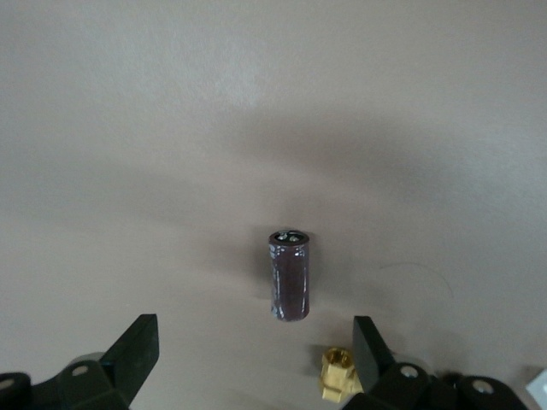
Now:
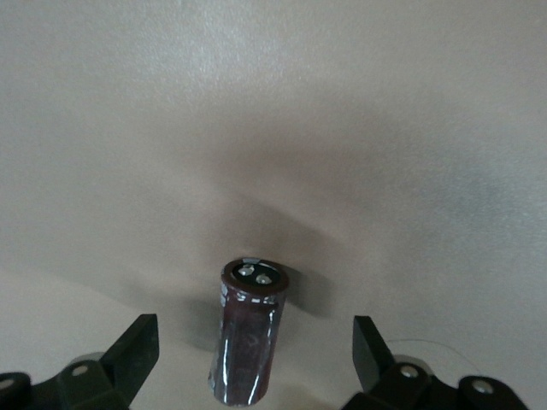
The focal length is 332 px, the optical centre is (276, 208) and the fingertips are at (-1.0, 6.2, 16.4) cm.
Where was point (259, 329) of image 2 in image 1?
[297, 268]
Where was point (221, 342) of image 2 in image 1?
[275, 280]
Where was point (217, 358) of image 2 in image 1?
[275, 293]
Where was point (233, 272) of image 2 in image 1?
[275, 238]
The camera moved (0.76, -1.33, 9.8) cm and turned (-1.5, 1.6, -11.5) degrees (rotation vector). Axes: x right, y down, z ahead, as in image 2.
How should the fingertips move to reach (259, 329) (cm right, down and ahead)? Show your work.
Same point in image 1: (297, 268)
Lens distortion: small
With the camera's turn undone = (297, 268) rotated by (1.5, -1.6, 11.5) degrees = (276, 261)
Shift in y = 261 - 329 = -68 px
Pixels from centre = 261 - 208 = 53 px
Depth = (focal length × move down - pixels from centre × move ahead) / shift = (332 × (-1.33) - 53 × 9.8) / (-68) = (-441.56 - 519.4) / (-68) = -960.96 / (-68) = 14.1 cm
Right of the camera = (x - centre x) × depth / focal length = (259 - 276) × 14.1 / 332 = -0.7 cm
Down from the camera = (y - centre y) × depth / focal length = (329 - 208) × 14.1 / 332 = 5.1 cm
From the fingertips = (right, down, depth) - fingertips = (-0.7, 5.1, 14.1) - (-1.0, 6.2, 16.4) = (0.3, -1.1, -2.3) cm
Between the fingers? maybe
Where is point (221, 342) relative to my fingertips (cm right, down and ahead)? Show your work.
Same point in image 1: (275, 280)
Lens distortion: small
With the camera's turn undone = (275, 280) rotated by (1.5, -1.6, 11.5) degrees = (252, 269)
Shift in y = 269 - 342 = -73 px
Pixels from centre = 269 - 208 = 61 px
Depth = (focal length × move down - pixels from centre × move ahead) / shift = (332 × (-1.33) - 61 × 9.8) / (-73) = (-441.56 - 597.8) / (-73) = -1039.36 / (-73) = 14.2 cm
Right of the camera = (x - centre x) × depth / focal length = (221 - 276) × 14.2 / 332 = -2.4 cm
Down from the camera = (y - centre y) × depth / focal length = (342 - 208) × 14.2 / 332 = 5.7 cm
From the fingertips = (right, down, depth) - fingertips = (-2.4, 5.7, 14.2) - (-1.0, 6.2, 16.4) = (-1.4, -0.5, -2.2) cm
Between the fingers? yes
